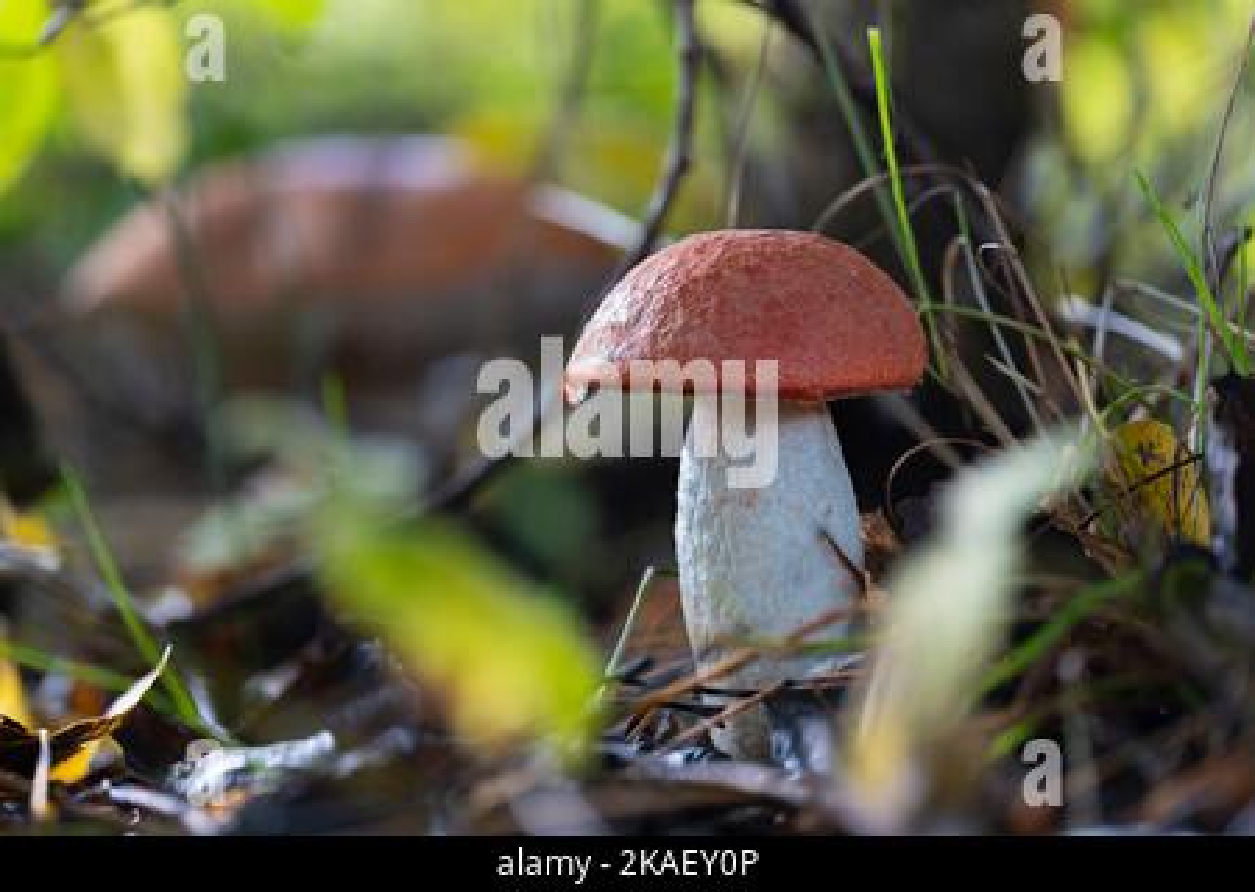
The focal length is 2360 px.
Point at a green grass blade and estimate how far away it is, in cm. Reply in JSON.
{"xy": [126, 603], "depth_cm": 41.7}
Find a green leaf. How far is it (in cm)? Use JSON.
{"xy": [949, 623], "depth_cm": 28.3}
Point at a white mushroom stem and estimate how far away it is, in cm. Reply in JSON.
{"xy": [765, 553], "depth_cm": 38.3}
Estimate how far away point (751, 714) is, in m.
0.371
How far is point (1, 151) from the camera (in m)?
0.461
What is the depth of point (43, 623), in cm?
52.5
